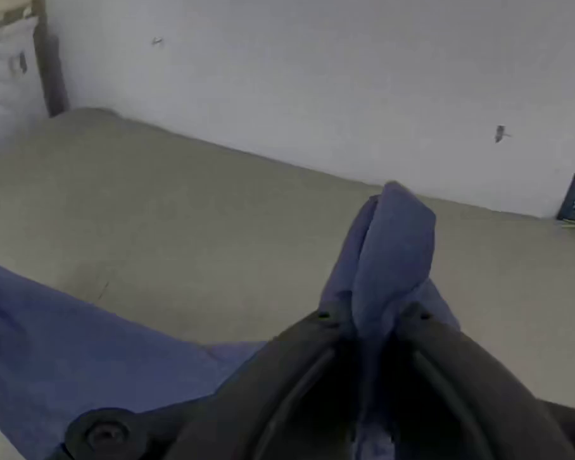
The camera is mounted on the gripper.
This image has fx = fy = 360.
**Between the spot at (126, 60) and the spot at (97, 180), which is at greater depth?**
the spot at (126, 60)

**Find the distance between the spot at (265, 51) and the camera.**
~81.6 cm

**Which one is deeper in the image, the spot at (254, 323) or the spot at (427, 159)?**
the spot at (427, 159)

